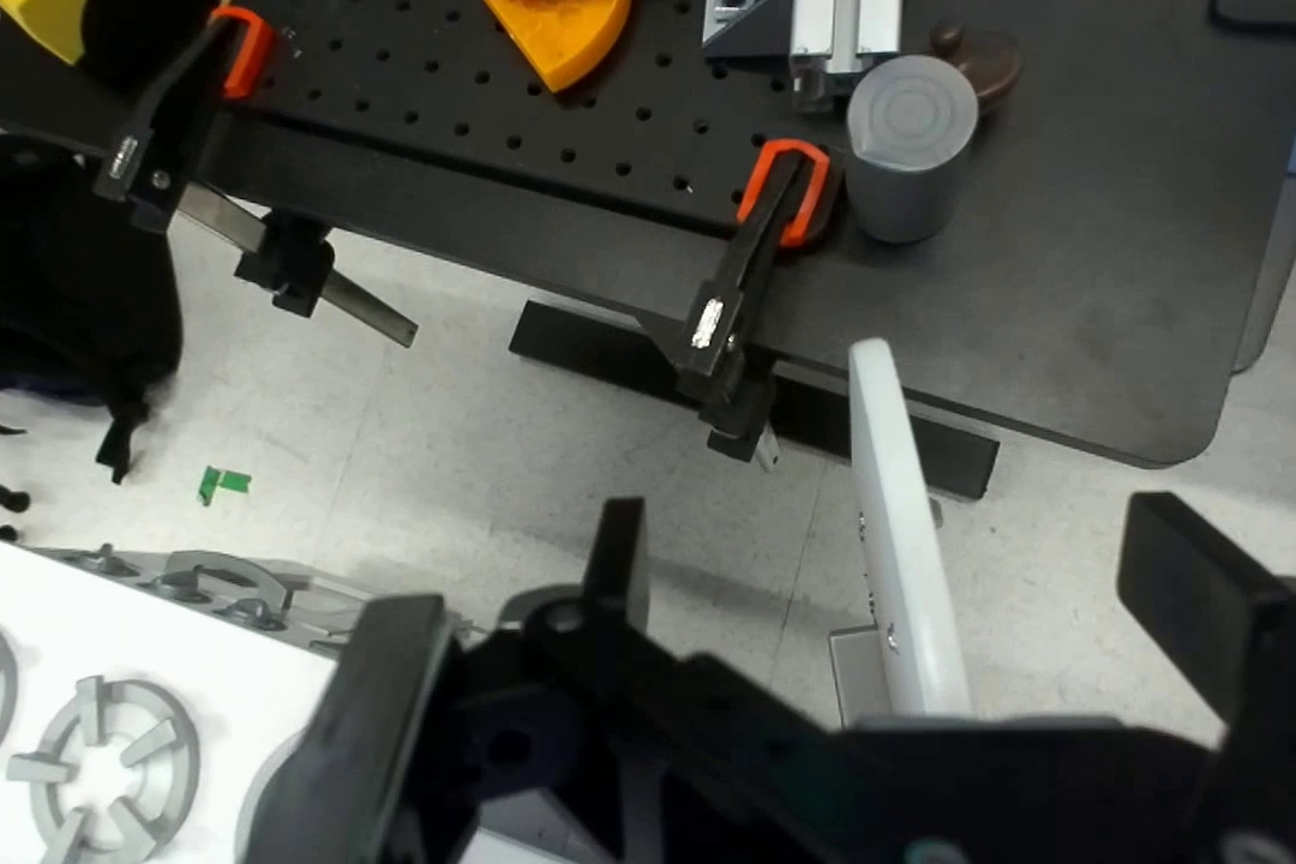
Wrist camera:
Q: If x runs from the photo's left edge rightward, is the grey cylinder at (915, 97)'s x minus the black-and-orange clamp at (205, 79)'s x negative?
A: no
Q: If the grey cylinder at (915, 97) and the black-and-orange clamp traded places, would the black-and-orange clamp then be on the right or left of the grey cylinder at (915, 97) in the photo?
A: right
